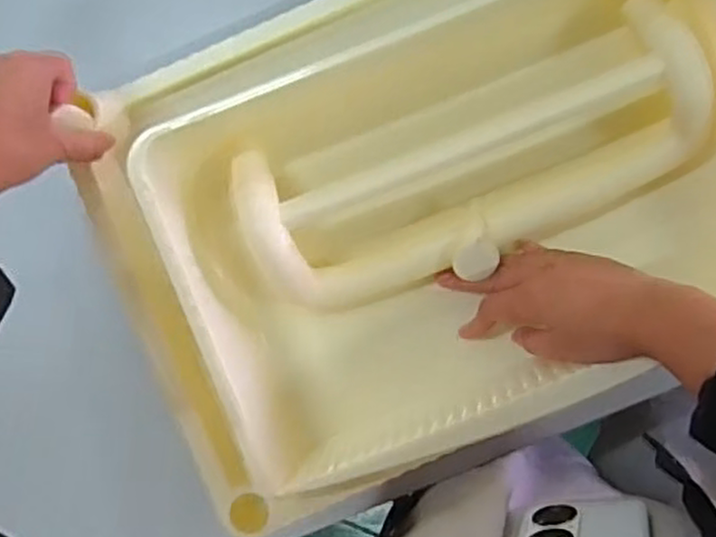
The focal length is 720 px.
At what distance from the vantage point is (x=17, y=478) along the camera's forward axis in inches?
22.94

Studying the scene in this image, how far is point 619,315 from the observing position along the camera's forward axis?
42.1 centimetres

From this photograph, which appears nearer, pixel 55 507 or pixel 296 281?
pixel 296 281

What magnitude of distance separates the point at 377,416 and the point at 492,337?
0.103 m

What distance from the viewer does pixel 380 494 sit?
0.575 metres

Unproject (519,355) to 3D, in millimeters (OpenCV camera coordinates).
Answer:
(118, 62, 507)

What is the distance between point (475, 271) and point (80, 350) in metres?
0.324

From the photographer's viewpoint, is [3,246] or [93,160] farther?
[3,246]

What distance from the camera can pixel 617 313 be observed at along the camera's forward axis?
1.388ft

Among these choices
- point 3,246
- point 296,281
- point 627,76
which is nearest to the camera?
point 627,76

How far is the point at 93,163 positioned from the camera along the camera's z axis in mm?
521

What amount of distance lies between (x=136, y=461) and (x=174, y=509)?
5.0 centimetres

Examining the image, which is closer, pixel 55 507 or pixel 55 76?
pixel 55 76

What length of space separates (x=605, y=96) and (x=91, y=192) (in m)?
0.355

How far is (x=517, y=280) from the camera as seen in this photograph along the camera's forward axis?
48.1cm

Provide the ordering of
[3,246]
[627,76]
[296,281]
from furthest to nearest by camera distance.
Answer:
[3,246] > [296,281] > [627,76]

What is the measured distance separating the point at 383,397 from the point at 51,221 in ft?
0.944

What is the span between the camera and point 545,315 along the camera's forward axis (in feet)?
1.467

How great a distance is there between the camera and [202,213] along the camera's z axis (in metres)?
0.525

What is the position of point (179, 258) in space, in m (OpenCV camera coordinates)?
(-0.108, -0.008, 0.473)

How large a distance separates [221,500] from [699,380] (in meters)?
0.325

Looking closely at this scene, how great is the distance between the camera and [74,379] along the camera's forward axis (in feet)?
1.993

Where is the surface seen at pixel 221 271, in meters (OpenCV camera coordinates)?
(-0.091, 0.001, 0.520)
